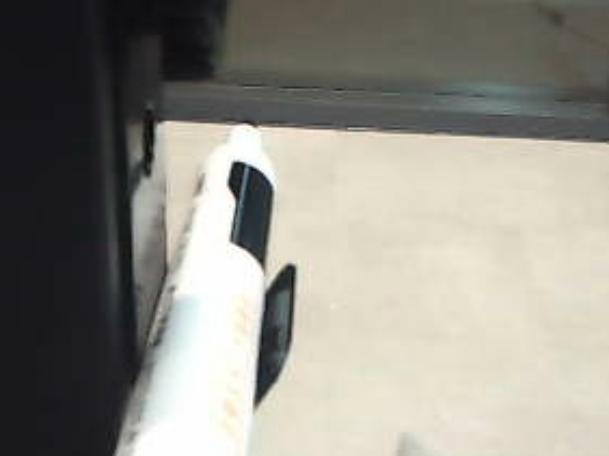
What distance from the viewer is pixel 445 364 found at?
1.402 metres

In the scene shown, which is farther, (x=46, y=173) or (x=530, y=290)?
(x=530, y=290)

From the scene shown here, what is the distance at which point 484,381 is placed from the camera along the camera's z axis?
4.519 feet

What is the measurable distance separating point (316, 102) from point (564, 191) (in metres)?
0.493

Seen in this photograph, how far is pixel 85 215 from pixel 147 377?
2.5 centimetres

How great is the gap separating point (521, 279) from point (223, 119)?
0.683 meters

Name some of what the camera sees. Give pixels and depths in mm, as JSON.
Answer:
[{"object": "pen", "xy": [184, 433], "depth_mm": 113}]

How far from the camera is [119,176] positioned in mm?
111

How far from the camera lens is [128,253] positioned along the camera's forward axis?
11.8cm

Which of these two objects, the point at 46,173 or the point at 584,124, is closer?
the point at 46,173

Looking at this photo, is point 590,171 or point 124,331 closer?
point 124,331

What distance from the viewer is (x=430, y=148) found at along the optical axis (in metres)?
1.906

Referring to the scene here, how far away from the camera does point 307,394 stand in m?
1.338

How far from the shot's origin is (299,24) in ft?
6.131

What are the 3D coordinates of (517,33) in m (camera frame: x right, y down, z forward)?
(0.408, -0.373, 1.877)

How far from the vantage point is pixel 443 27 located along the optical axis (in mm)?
1870

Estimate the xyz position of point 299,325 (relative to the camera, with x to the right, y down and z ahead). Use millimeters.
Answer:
(-8, 140, 1456)

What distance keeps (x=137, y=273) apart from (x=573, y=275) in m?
1.539
